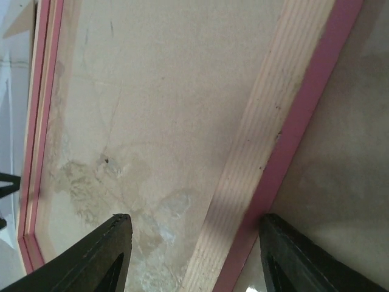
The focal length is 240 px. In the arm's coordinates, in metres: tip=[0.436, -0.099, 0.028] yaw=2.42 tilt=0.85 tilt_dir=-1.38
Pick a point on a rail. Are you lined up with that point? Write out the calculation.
Rail: pixel (273, 140)
Going straight down, the gripper lands at: (210, 222)
Gap right in the image ≈ 0.029 m
Gap up in the image ≈ 0.035 m
Image right, in the arm's axes = (cos(yaw), sin(yaw)) = (cos(2.42), sin(2.42)) = (-0.751, 0.661)
Image up, in the arm's axes = (-sin(yaw), cos(yaw)) = (-0.661, -0.751)
Move = gap right × image right + gap up × image up = 0.029 × (-0.751, 0.661) + 0.035 × (-0.661, -0.751) = (-0.045, -0.007) m
New position = tip + move = (0.436, -0.099) + (-0.045, -0.007) = (0.391, -0.106) m
Length of the move = √((-0.045)² + (-0.007)²) = 0.046 m
Lined up (within 0.02 m)? 0.046 ≥ 0.02, so no
